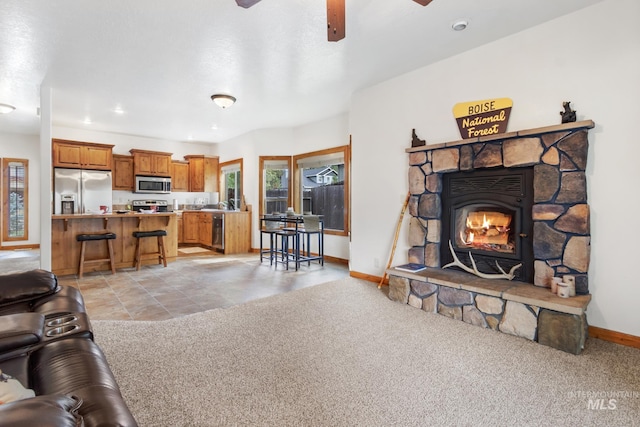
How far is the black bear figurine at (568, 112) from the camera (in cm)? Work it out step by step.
Opposite edges: (568, 101), (568, 123)
Actual size: about 18.8 cm
Apparent size = 123 - 101 = 22 px
Focal length: about 320 px
Distance from the camera = focal length * actual size / apparent size = 320 * 18.8 / 22 = 273.5 cm
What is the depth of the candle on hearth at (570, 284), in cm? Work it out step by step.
Opposite edges: (568, 274), (570, 296)
Actual size: about 18.0 cm
Apparent size = sqrt((570 - 568)^2 + (296 - 274)^2) = 22 px
Distance from the camera = focal length * actual size / apparent size = 320 * 18.0 / 22 = 261.8 cm
